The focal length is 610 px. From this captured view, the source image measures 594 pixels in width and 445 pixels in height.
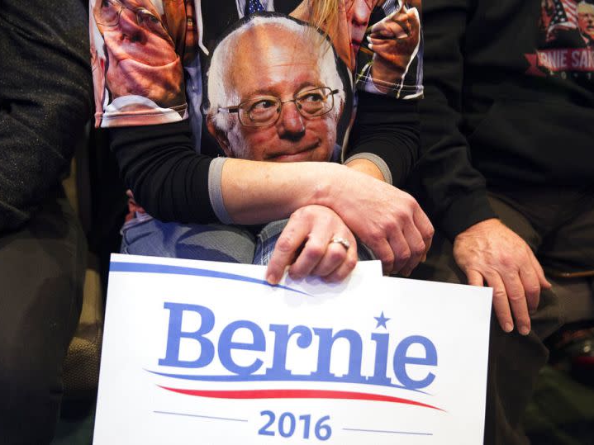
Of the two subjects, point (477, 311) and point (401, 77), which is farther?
point (401, 77)

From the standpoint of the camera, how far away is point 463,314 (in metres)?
0.80

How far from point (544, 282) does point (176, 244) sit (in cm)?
61

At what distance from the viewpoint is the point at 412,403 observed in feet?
2.55

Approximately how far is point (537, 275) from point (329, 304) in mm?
445

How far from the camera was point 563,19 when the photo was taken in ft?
4.32

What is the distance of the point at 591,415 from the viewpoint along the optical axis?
4.96 feet

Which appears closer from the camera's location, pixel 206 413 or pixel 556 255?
pixel 206 413

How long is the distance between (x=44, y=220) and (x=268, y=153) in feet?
1.36

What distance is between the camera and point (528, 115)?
4.26ft

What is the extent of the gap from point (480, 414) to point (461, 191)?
1.57 ft

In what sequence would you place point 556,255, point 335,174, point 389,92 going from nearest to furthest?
point 335,174 < point 389,92 < point 556,255

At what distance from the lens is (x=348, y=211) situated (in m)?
0.86

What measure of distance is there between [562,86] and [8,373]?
119 cm

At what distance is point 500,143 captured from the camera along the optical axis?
129 centimetres

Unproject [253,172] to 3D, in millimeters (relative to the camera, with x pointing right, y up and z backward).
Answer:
(-63, 71, -878)

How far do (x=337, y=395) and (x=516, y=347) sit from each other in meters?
0.37

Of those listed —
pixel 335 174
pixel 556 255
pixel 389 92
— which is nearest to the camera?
pixel 335 174

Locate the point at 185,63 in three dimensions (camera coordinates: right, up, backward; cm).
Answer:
(-17, 25, -95)

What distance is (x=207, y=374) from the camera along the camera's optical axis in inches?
29.2

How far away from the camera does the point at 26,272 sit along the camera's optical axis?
3.01ft

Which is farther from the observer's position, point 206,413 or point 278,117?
point 278,117

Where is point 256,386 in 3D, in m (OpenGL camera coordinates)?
(-0.05, -0.20, -0.74)
